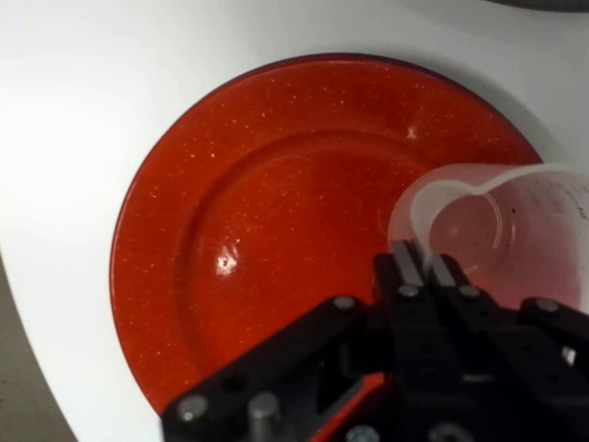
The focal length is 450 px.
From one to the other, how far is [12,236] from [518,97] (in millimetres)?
326

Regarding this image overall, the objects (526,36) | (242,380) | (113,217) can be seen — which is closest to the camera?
(242,380)

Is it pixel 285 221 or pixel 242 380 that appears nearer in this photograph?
pixel 242 380

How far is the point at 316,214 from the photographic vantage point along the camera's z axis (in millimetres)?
258

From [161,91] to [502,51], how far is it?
194 millimetres

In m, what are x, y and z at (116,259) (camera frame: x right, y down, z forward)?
(-0.100, 0.022, 0.262)

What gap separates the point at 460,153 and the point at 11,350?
4.602 ft

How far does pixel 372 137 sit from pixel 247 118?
67 mm

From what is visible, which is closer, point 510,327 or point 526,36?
point 510,327

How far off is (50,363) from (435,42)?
0.331m

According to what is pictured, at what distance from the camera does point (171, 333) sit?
0.894ft

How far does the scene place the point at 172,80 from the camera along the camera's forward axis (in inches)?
10.59

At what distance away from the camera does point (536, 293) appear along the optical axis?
208 mm

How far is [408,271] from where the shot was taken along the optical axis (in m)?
0.143

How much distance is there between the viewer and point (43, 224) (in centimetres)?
30.6

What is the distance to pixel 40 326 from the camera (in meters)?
0.325

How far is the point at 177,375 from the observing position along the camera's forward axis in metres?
0.277

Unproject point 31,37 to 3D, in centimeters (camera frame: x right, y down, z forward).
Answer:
(-15.5, -10.9, 28.0)

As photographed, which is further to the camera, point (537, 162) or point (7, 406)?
point (7, 406)

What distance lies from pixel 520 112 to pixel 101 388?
32.7cm

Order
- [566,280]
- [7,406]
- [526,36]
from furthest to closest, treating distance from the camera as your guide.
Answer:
[7,406] → [526,36] → [566,280]

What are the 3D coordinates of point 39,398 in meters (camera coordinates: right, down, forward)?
(-0.700, 0.491, 1.298)

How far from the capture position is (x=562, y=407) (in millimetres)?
76
